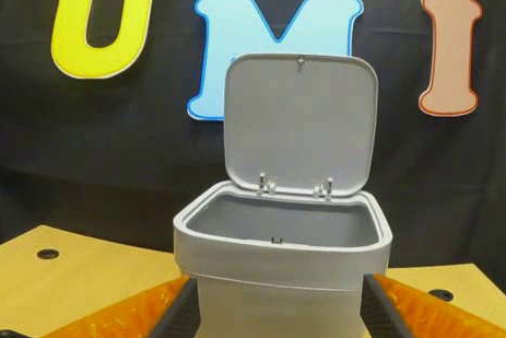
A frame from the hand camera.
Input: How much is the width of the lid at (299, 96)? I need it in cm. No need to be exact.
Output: ~19 cm
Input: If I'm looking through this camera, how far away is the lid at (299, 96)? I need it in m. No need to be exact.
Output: ~0.43 m
